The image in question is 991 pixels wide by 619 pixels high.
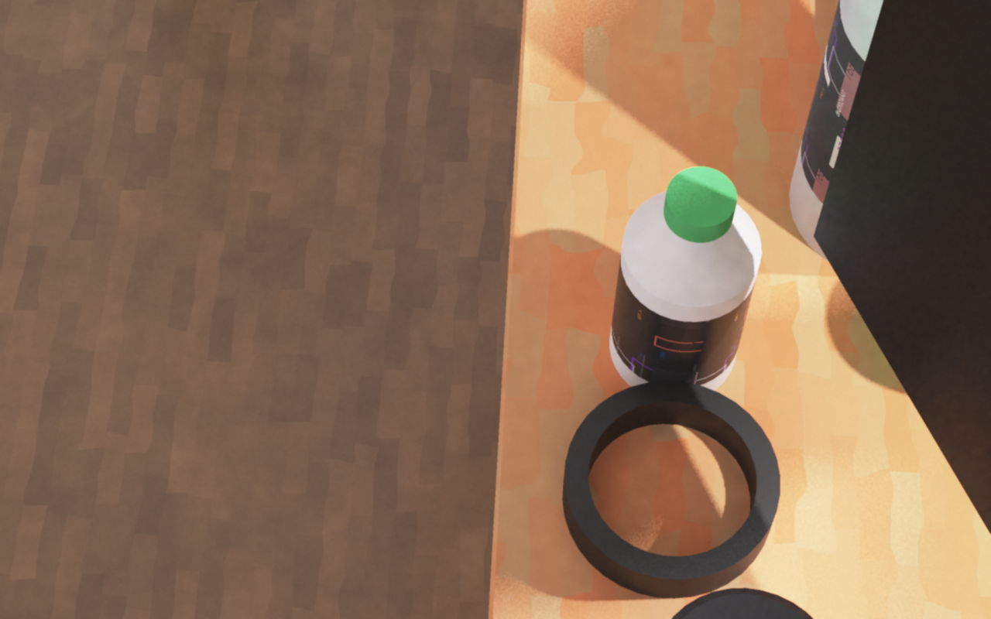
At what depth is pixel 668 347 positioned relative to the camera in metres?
0.886

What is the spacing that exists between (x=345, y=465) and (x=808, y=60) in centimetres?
100.8

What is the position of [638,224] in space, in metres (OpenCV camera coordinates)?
(0.062, -0.037, 0.861)

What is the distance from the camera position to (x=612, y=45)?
3.390 feet

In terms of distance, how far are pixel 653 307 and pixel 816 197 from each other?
0.420ft

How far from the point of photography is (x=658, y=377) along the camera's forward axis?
2.998ft

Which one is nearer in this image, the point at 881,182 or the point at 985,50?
the point at 985,50

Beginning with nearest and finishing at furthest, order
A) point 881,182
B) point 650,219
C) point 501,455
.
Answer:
point 881,182 → point 650,219 → point 501,455

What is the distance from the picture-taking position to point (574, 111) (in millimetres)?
1013

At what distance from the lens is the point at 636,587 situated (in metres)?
0.882

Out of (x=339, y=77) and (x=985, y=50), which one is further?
(x=339, y=77)

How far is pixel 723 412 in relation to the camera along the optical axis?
90.4 centimetres

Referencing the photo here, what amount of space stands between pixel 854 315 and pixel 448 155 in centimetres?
119.9

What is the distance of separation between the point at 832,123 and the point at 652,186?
12.5 centimetres

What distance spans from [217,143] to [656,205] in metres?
1.329

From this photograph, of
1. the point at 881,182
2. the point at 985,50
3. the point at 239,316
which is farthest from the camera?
the point at 239,316

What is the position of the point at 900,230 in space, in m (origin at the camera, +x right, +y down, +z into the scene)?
(0.149, -0.029, 0.726)

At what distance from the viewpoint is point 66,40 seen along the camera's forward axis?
7.186ft

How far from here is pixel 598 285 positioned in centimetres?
96.4

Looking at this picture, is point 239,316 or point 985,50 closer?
point 985,50

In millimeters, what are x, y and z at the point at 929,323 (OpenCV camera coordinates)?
(161, 5, 731)

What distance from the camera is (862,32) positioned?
831 millimetres

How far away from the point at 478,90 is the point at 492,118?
0.040m
